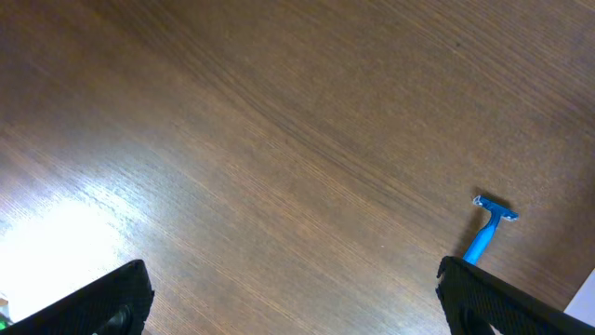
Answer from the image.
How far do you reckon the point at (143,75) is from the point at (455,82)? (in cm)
35.2 cm

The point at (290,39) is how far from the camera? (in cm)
33.4 cm

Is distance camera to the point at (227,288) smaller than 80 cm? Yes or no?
yes

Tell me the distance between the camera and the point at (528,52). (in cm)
30.7 cm

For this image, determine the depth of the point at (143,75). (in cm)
35.6 cm

